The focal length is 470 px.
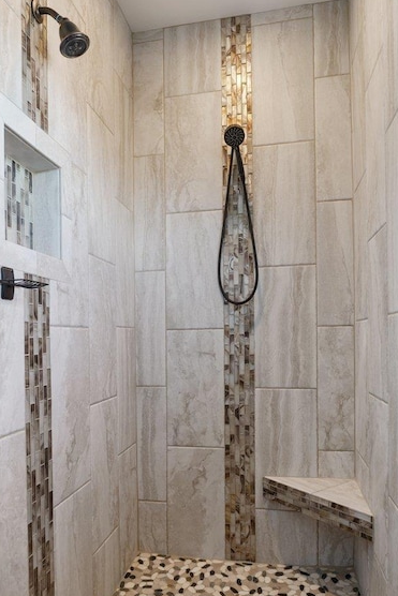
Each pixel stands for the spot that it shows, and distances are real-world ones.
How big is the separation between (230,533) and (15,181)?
1816 mm

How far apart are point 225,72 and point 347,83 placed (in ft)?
1.89

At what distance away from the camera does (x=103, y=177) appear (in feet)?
6.57

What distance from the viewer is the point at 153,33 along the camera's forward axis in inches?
96.5

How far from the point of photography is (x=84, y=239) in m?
1.78

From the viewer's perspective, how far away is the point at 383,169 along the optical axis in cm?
155

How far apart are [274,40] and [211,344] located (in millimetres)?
1487

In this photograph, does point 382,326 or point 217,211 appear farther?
point 217,211

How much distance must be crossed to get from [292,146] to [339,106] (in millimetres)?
272

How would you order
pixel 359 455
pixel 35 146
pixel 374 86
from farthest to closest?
pixel 359 455 > pixel 374 86 > pixel 35 146

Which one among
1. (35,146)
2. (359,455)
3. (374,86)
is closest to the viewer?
(35,146)

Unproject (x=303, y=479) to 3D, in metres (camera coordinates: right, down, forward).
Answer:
(0.48, 0.84, 2.15)

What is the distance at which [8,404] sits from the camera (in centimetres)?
123

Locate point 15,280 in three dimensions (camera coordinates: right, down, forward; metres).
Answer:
(-0.49, -0.05, 1.28)

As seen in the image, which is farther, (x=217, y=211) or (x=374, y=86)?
(x=217, y=211)

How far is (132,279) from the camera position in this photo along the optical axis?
2.38m

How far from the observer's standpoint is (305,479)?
7.05 ft

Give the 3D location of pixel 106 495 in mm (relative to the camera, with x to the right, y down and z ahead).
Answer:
(-377, 811, 1912)

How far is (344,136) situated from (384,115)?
714mm

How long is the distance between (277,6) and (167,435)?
212 cm

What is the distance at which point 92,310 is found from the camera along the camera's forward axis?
1.85 m

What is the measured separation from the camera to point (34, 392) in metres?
1.37
